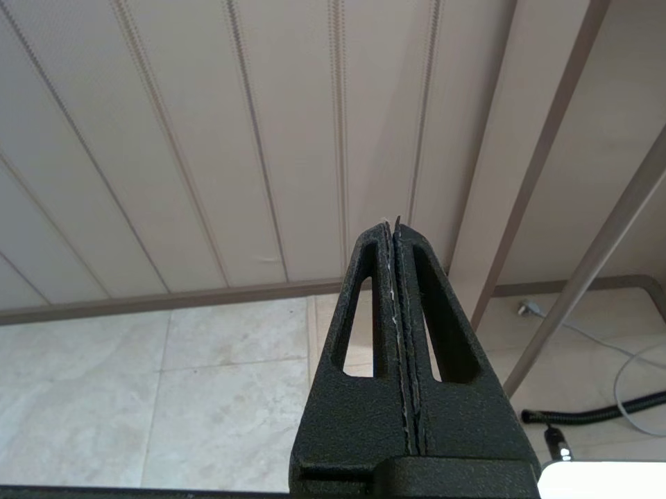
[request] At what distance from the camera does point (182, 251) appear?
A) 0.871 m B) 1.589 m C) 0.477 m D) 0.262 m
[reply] A)
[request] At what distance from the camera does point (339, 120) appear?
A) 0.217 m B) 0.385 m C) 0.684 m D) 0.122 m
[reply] C)
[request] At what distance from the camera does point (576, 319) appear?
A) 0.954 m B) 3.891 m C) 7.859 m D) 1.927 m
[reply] A)
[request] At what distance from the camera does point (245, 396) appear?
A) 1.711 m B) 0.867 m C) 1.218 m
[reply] B)
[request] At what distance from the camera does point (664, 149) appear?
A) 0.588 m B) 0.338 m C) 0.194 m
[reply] B)
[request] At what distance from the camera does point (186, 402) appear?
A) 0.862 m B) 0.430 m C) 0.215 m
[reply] A)
